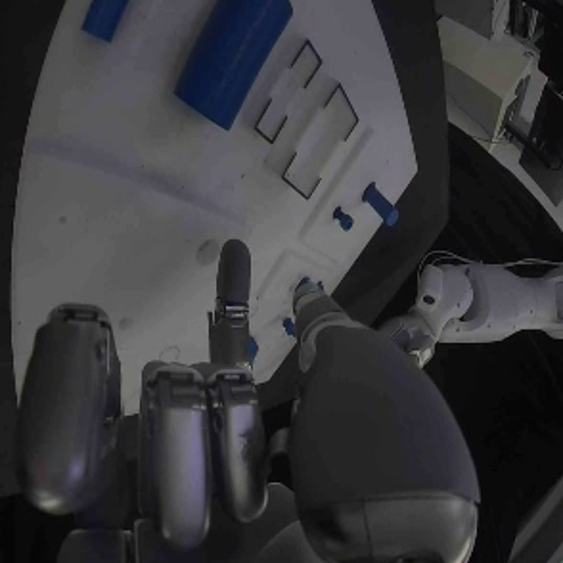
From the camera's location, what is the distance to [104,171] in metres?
0.107

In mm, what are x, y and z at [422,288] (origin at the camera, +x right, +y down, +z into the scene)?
(236, 2, 400)

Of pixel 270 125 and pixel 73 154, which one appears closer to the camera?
pixel 73 154

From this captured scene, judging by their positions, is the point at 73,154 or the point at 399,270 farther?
the point at 399,270

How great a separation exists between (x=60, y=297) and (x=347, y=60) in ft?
0.767

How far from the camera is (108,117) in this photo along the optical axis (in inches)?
4.04

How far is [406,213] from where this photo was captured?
417mm

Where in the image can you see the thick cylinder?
[232,41]

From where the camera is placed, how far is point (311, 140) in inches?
6.92

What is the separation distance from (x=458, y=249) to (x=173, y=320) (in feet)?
4.512

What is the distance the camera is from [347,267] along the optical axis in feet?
1.235

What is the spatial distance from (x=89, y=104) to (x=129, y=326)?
4.83 inches

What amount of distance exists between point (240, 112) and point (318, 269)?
7.79 inches

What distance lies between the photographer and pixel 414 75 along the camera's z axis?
8.94 inches

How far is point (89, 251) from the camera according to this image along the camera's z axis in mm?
120

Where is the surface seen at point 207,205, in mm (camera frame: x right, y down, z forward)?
(-48, -41, 164)

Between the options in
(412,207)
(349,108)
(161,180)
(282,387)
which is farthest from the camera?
(282,387)

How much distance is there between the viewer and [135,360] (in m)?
0.205
